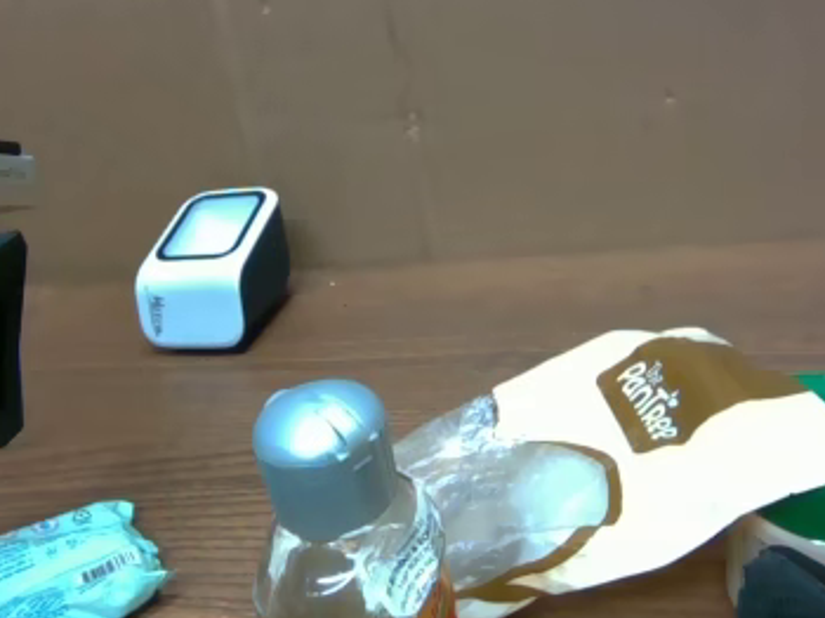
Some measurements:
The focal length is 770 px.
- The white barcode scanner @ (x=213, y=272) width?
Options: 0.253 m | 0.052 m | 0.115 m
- 0.115 m
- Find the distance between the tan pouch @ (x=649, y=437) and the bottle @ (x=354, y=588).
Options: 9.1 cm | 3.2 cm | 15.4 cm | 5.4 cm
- 15.4 cm
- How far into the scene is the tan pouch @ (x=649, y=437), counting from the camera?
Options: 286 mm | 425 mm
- 286 mm
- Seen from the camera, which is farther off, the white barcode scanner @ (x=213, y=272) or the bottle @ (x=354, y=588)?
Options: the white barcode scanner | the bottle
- the white barcode scanner
